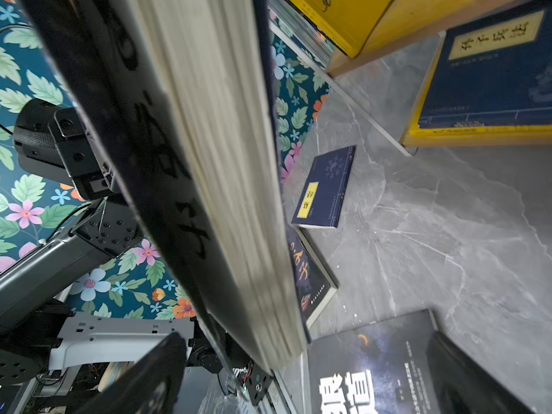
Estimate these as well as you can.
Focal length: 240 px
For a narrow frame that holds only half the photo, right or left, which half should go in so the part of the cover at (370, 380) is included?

Right

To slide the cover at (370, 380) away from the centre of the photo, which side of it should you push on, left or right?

Left

